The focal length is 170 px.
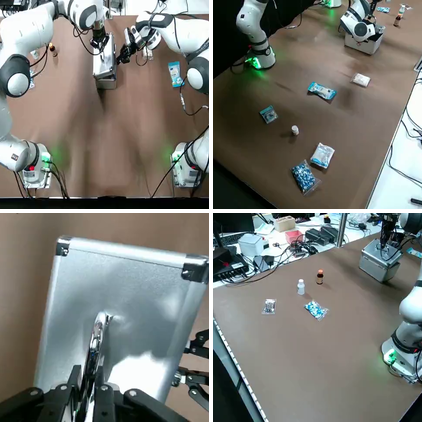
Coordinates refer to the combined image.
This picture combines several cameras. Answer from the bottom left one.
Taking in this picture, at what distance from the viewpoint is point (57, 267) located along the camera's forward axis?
0.160 m

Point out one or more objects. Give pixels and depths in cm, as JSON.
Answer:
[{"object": "lid handle", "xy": [98, 339], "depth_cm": 13.7}]

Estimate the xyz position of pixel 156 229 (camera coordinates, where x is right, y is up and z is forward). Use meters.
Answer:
(0.100, 0.169, 0.329)

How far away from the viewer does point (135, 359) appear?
161 millimetres

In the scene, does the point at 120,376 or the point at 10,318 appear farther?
the point at 10,318

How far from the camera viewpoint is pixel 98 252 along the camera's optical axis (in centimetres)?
15.2

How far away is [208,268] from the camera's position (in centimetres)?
13.4

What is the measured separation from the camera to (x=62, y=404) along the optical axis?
8.5 cm

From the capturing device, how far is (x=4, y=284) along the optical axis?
32.8 centimetres

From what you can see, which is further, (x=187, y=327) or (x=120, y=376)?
(x=120, y=376)

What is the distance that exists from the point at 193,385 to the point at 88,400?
5.78 inches

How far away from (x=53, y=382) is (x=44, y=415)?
0.372 feet

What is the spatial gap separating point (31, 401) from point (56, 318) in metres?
0.093

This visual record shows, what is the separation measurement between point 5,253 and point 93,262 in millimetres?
255

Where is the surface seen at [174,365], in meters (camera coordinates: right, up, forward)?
(0.064, -0.044, 0.156)

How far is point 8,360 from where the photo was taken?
1.188 feet

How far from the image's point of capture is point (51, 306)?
0.563ft

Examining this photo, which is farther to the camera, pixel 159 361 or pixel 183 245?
pixel 183 245
